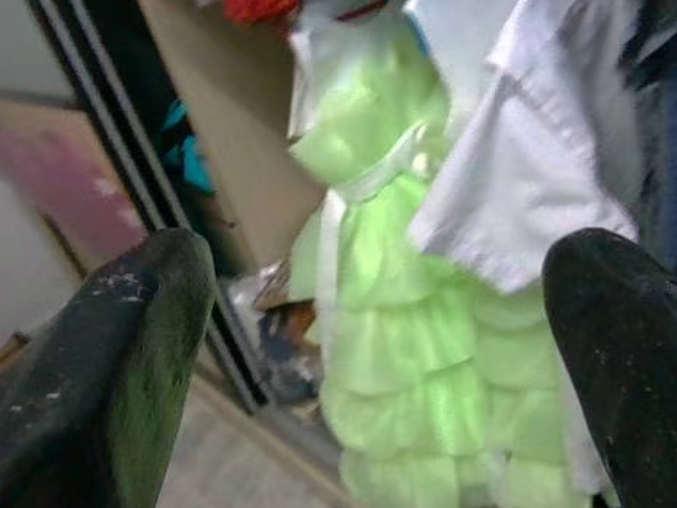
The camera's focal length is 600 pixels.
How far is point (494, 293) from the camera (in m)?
0.49
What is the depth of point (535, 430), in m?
0.51
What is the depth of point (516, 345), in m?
0.49
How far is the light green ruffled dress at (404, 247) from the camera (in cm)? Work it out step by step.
Physical span: about 50.7 cm
Edges: (347, 25), (472, 507)
Span in the image = sqrt((472 - 347)^2 + (507 - 25)^2) = 498 px
Depth = focal length * physical span / span in the image = 600 * 50.7 / 498 = 61.1 cm
